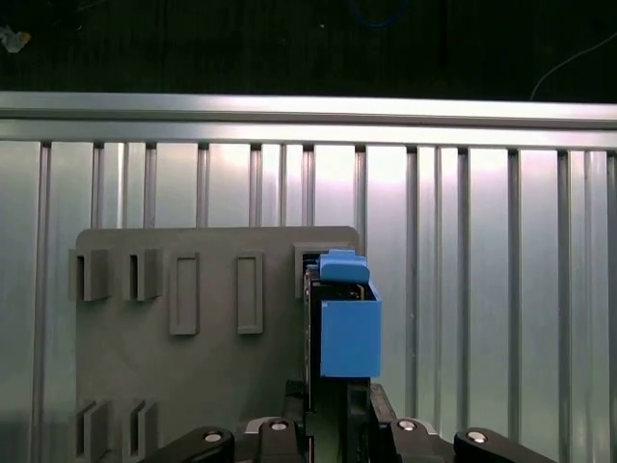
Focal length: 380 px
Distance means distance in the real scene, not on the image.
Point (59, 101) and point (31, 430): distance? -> Straight line: 24.0 centimetres.
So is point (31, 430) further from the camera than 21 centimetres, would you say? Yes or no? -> yes
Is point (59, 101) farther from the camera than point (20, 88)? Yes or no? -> no
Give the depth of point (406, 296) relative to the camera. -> 28.8 centimetres.
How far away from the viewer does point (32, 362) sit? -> Close to 27.4 centimetres.
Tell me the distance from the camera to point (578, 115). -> It's roughly 29.0 centimetres from the lens.
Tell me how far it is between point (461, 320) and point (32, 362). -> Just about 31.9 centimetres.
